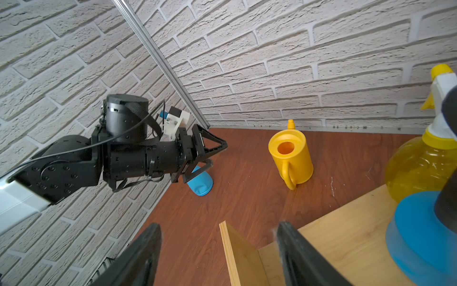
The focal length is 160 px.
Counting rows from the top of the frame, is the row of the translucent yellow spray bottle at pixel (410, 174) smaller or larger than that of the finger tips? Smaller.
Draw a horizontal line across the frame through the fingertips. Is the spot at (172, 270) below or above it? Below.
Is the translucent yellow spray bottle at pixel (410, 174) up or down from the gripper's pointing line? Down.
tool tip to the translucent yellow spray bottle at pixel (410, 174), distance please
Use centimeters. 31.9 cm.
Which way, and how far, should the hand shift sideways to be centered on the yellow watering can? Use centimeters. 18.1 cm right.
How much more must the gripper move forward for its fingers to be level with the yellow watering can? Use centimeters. 32.2 cm.
